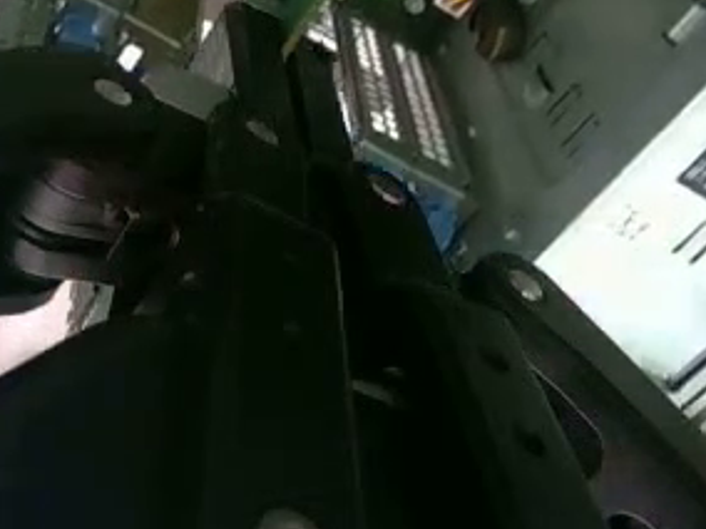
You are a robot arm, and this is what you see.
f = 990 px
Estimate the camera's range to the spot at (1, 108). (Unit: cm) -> 9.4
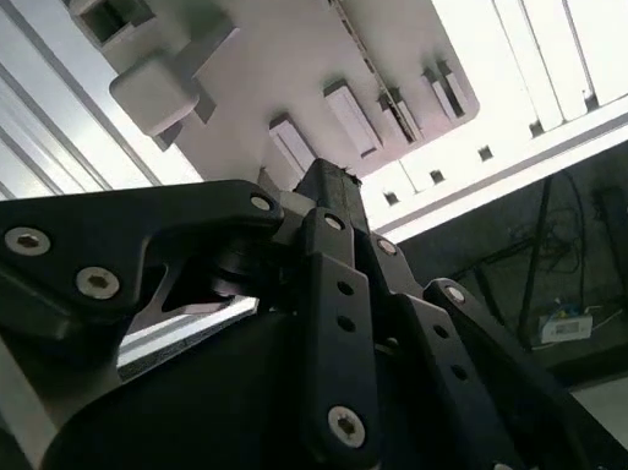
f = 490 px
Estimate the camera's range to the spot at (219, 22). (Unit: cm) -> 30.9
